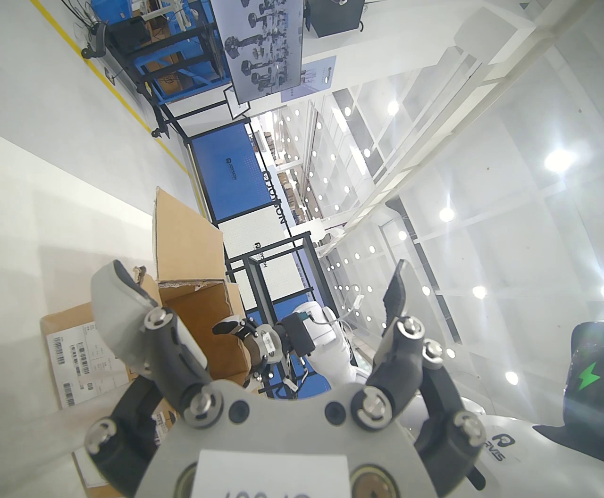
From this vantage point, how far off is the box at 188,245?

I'd estimate 357 millimetres.

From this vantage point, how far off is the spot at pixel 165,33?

I'd estimate 2240 millimetres.

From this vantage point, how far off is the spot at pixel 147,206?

I'd estimate 1914 millimetres.

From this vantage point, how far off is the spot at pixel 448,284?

I'd estimate 4657 millimetres.

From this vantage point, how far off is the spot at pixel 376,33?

I'd estimate 3032 millimetres.

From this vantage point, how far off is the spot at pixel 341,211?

I'd estimate 5780 millimetres.

